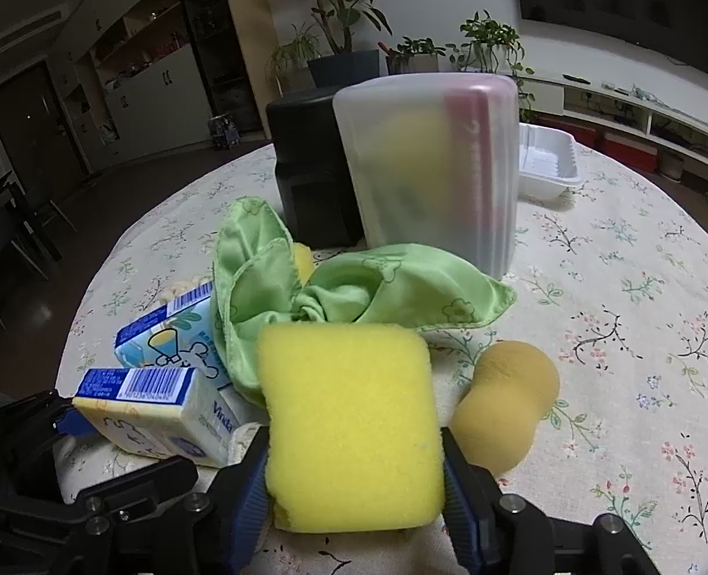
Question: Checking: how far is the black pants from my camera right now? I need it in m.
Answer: Can't see any black pants

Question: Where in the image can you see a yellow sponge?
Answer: (348, 428)

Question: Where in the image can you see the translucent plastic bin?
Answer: (431, 171)

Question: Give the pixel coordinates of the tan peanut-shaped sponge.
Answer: (504, 402)

